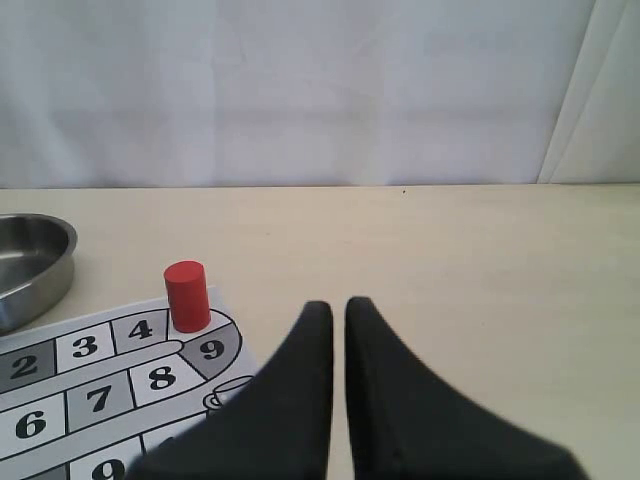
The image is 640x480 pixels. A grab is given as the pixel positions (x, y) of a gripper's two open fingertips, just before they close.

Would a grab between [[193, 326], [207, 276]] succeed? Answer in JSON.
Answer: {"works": true}

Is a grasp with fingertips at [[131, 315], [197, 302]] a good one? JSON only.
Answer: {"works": false, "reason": "finger_hits_object"}

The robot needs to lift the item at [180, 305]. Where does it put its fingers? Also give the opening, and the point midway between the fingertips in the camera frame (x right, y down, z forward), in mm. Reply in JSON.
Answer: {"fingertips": [[155, 305], [219, 293]], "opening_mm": 56, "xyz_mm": [-116, 71, 439]}

